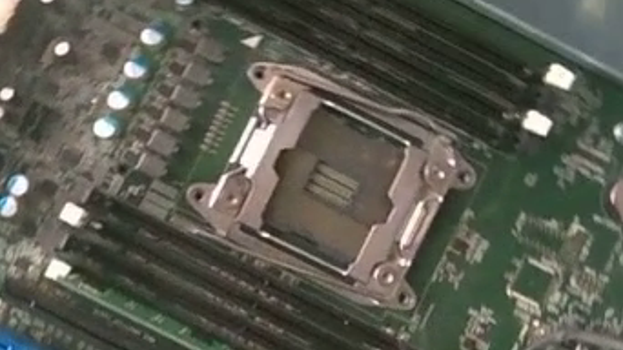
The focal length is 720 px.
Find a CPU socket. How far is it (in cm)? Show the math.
Location: (337, 179)
Opposite edges: (241, 139), (426, 229)
Apparent size = sqrt((426 - 241)**2 + (229 - 139)**2) = 206 px
Actual size ~ 8.4 cm
Distance from the camera = focal length * actual size / apparent size = 720 * 8.4 / 206 = 29.4 cm
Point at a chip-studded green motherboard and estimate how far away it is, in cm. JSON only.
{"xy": [529, 252], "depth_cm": 30.0}
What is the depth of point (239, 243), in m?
0.30
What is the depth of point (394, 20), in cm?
29.6
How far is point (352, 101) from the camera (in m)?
0.30
